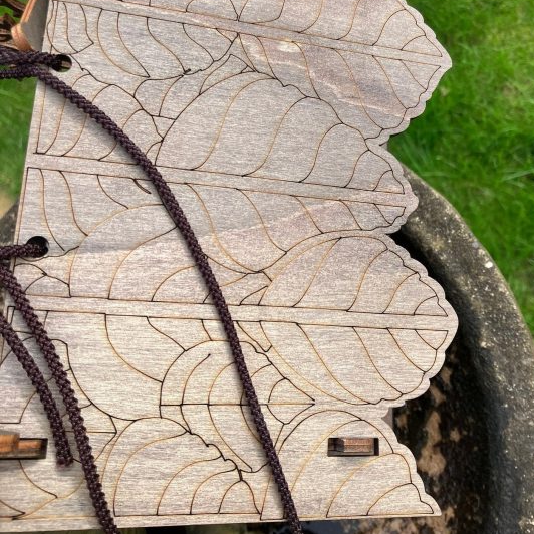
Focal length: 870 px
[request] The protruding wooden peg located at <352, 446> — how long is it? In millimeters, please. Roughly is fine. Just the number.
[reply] 20
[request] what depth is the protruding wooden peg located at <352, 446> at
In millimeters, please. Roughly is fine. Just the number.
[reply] 351
